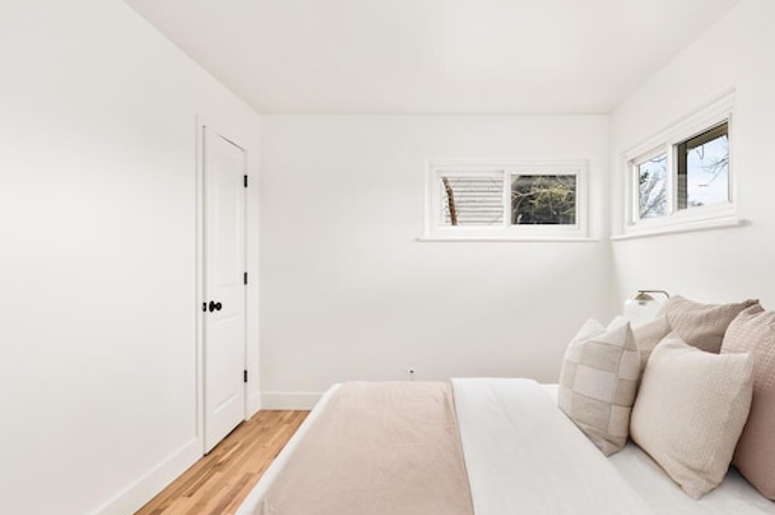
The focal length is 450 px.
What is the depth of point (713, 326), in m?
1.76
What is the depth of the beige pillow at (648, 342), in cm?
189.3
